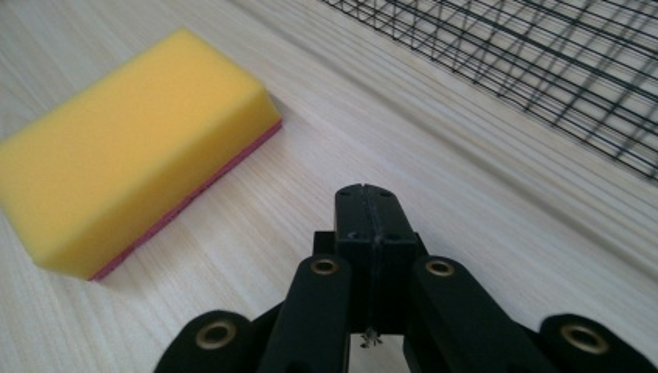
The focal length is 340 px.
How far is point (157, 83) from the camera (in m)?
0.153
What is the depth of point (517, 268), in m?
0.124
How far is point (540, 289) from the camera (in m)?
0.120
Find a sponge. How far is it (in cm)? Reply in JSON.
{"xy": [110, 163], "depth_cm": 13.5}
